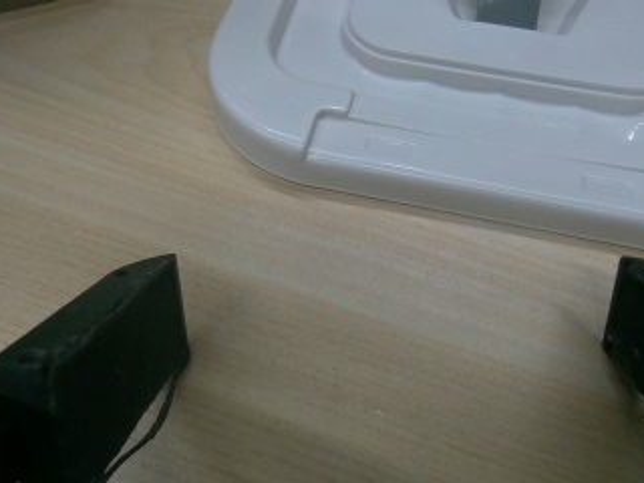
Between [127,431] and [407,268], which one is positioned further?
[407,268]

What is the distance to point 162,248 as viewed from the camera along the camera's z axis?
0.112 meters

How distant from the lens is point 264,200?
0.117 m

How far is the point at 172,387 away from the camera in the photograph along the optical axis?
0.313ft

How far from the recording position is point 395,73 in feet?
0.404

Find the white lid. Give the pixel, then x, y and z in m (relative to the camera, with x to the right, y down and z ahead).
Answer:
(492,121), at (0.046, -0.032, 0.114)

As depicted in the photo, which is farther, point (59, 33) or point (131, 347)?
point (59, 33)

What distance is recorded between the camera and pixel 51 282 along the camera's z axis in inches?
4.32

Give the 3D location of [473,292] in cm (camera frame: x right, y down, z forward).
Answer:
(3.6, 1.2, 10.1)

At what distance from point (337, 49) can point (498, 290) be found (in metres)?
0.084

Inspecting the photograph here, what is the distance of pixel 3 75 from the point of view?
5.71 inches

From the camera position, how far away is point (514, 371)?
0.302ft

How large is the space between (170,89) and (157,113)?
0.40 inches

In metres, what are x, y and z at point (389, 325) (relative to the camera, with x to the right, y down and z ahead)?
(0.016, 0.019, 0.099)

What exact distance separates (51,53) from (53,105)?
24 millimetres

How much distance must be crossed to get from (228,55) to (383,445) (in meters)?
0.106

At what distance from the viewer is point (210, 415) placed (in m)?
0.093
